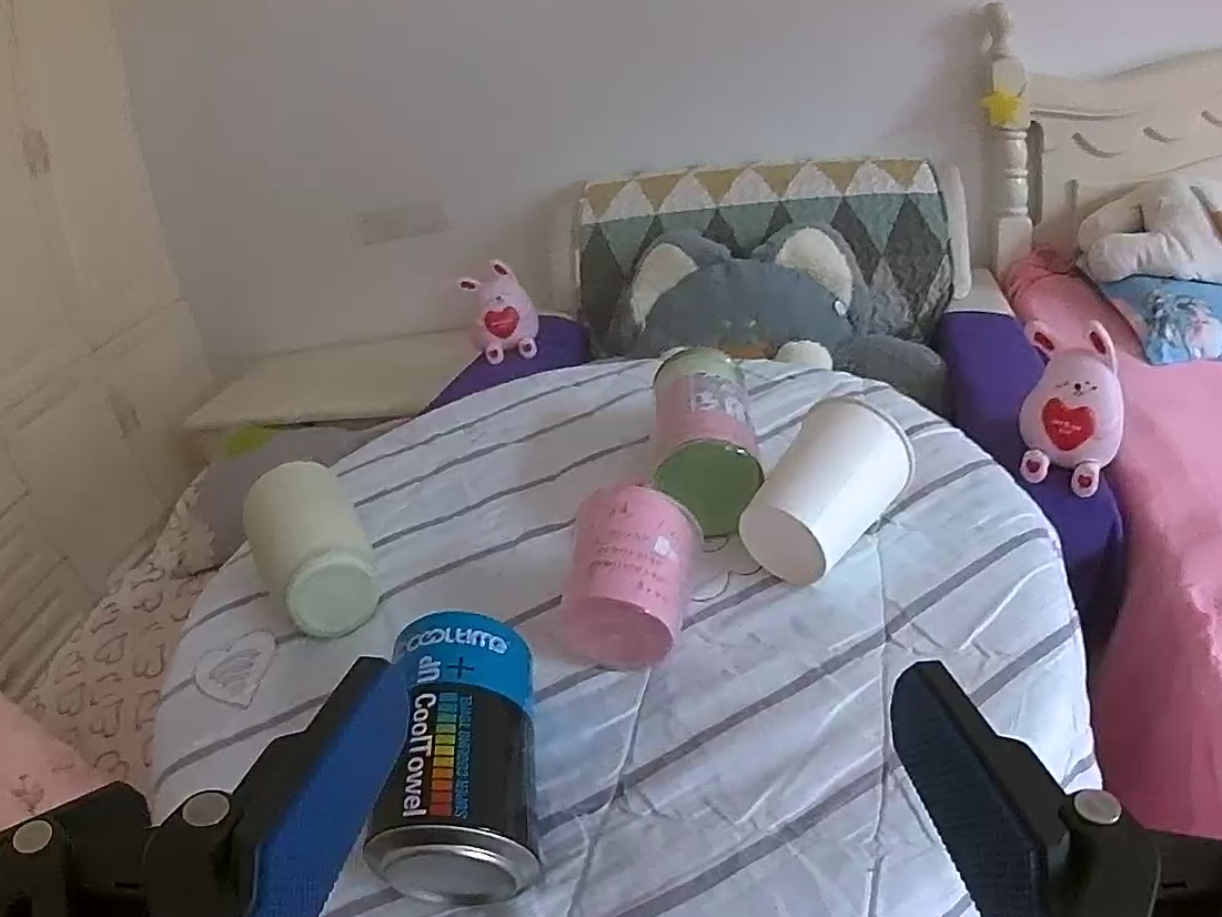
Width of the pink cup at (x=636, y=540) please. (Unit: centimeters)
5.4cm
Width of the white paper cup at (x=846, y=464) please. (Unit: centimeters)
5.8cm
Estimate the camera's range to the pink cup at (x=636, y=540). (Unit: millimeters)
313mm
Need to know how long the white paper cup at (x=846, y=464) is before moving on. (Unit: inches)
4.1in
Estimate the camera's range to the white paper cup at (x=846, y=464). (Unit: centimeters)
34.0cm
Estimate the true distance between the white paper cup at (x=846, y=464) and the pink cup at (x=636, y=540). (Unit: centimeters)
11.5cm
